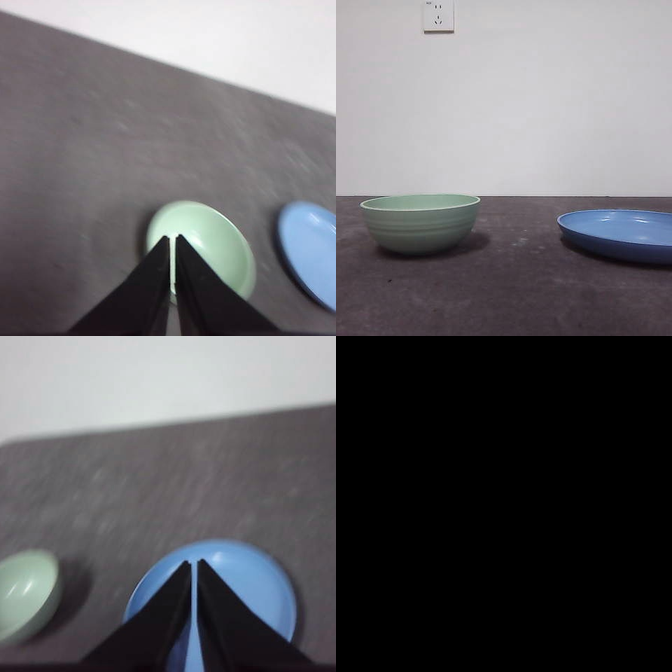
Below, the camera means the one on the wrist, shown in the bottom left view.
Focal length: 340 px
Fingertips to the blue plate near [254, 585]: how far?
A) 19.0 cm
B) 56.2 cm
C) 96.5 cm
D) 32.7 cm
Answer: D) 32.7 cm
